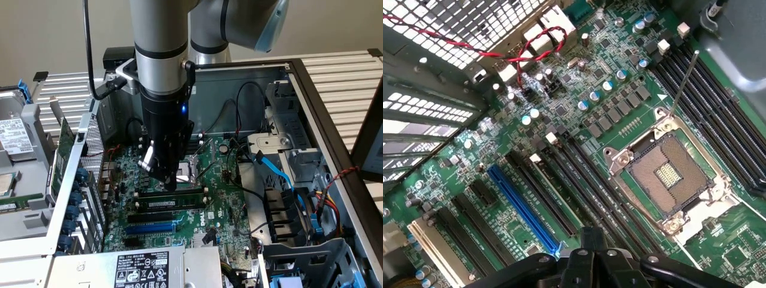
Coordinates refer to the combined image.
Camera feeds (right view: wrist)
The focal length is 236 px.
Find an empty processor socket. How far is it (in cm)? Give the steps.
Location: (669, 174)
Edge pixels: (648, 148), (689, 203)
Apparent size = √((689 − 648)² + (203 − 148)²) = 69 px
Real size ≈ 5.8 cm
Distance = focal length × real size ÷ apparent size = 236 × 5.8 ÷ 69 = 19.8 cm
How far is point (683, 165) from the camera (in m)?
0.201
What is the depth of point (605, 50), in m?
0.204
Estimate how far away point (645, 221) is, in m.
0.204
